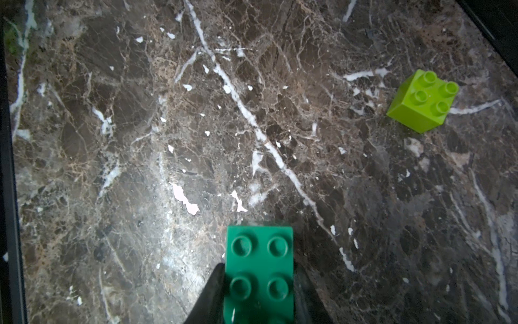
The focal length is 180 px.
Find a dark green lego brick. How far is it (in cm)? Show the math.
Location: (258, 300)
Opposite edges: (225, 274), (293, 274)
Apparent size = 293 − 225 = 68 px
Real size ≈ 3.0 cm
Distance from the camera = focal length × real size / apparent size = 180 × 3.0 / 68 = 7.9 cm
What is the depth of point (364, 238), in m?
0.140
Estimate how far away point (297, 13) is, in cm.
17.3
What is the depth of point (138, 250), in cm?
14.4
